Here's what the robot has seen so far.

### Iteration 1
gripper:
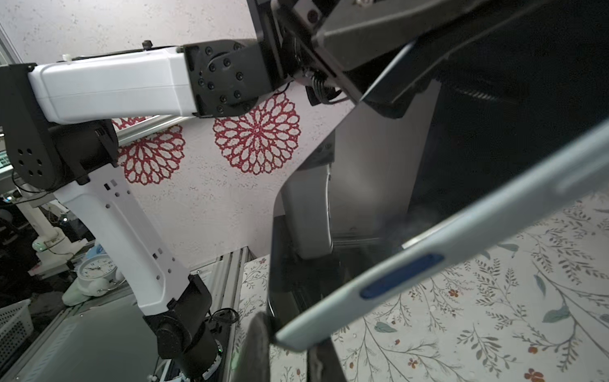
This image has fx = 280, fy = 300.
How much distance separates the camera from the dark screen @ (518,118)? approx. 0.060 m
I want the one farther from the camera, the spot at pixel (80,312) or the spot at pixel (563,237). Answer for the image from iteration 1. the spot at pixel (80,312)
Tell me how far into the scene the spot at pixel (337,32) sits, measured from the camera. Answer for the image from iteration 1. approx. 0.114 m

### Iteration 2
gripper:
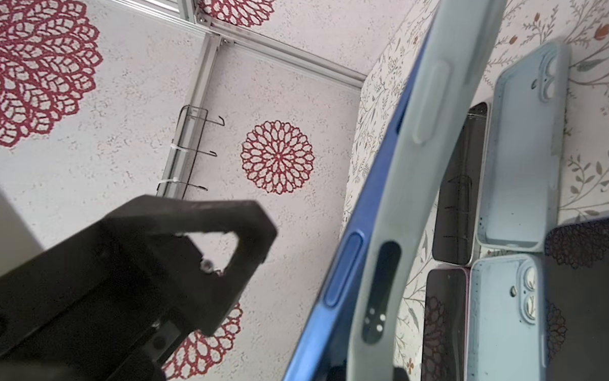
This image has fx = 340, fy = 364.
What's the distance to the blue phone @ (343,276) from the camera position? approx. 0.079 m
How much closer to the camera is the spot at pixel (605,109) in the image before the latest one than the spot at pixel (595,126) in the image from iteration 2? 0.140 m
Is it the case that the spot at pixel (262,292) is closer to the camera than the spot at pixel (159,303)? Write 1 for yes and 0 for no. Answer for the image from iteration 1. 0
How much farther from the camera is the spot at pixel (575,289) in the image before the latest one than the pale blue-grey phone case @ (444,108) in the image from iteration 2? 0.321 m
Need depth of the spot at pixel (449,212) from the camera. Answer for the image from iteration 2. approx. 0.326 m
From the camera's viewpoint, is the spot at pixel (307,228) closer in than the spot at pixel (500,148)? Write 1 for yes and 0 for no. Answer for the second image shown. 0
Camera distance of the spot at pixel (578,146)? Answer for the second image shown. approx. 0.196 m
